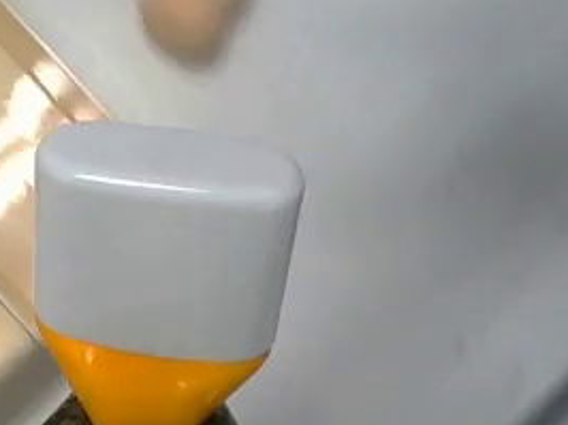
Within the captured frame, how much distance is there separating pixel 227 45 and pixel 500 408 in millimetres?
206

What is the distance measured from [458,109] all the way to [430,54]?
28mm

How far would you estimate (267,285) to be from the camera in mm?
108

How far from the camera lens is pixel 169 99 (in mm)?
377

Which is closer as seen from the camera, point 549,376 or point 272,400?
point 272,400

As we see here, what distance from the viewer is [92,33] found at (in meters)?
0.374

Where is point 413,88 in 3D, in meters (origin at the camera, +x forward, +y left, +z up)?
(0.401, -0.057, 0.055)

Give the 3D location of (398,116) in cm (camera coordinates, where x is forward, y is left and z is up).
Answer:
(39.8, -5.1, 4.2)

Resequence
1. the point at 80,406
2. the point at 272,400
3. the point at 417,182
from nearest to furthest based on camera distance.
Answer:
the point at 80,406 → the point at 272,400 → the point at 417,182

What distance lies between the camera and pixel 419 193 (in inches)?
15.55

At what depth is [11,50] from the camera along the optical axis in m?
0.358

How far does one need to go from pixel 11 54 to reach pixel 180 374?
285mm

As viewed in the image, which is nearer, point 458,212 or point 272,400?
point 272,400

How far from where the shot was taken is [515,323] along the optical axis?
1.300 feet

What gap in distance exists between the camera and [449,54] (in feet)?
1.335

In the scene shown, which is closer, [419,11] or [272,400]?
[272,400]

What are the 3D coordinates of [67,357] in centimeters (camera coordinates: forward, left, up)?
(11.3, 3.0, -2.0)

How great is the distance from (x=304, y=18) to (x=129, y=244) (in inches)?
12.07

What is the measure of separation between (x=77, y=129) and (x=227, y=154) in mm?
20

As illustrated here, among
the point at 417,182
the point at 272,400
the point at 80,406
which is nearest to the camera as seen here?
the point at 80,406

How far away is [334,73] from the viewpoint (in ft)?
1.294

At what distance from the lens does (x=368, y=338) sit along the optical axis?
15.00 inches

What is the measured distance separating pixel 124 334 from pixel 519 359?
317 millimetres
